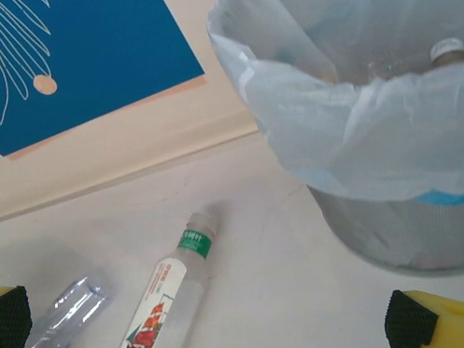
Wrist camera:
### If the image were mirrored left to right before planning, on which side, right or left, would the bin located at (x=391, y=222) appear?
Left.

### If we cropped this photo down to only its right half, would the capped bottle located at (x=447, y=49) still be in it?
Yes.

### If the capped bottle located at (x=447, y=49) were slid left in the camera's view with the gripper held still, would the two get closer?
Yes.

